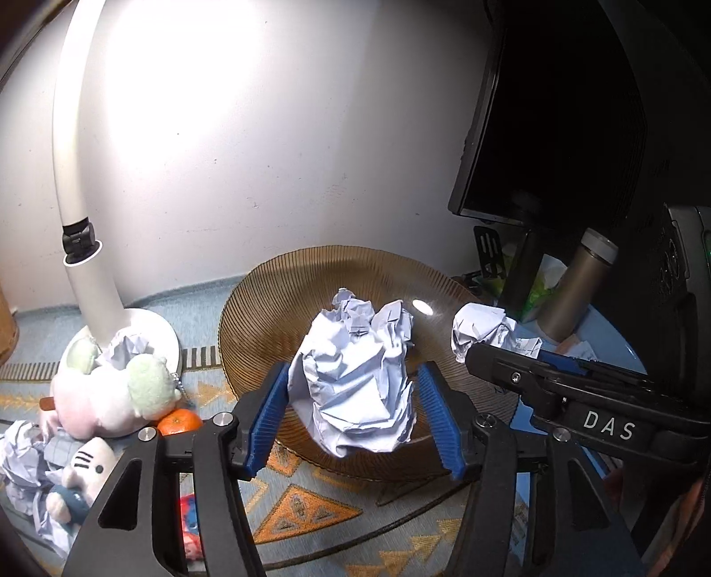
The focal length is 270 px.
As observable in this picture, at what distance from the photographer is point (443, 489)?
0.181 m

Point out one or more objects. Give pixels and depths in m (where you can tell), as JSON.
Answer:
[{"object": "lamp post", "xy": [84, 248]}, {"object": "ribbed amber bowl", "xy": [249, 337], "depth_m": 0.233}]

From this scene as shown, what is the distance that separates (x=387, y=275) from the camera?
1.118 feet

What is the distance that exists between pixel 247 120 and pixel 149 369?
24.0cm

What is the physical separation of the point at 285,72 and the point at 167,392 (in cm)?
30.4

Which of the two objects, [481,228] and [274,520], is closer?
[274,520]

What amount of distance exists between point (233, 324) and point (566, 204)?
0.434 metres

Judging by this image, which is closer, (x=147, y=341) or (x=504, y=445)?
(x=504, y=445)

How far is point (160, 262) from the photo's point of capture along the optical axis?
0.256m

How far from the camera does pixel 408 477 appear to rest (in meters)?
0.128

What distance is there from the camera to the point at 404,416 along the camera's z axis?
0.109 meters

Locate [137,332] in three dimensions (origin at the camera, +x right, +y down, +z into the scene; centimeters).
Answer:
(-22.8, 3.8, 22.3)

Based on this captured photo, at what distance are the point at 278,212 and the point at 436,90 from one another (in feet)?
0.819

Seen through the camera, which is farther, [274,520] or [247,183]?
[247,183]

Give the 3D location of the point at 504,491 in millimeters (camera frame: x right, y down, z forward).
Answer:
(36, 46, 45)

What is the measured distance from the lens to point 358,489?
0.575 feet

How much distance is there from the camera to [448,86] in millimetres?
257

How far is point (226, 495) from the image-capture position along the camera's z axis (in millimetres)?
44
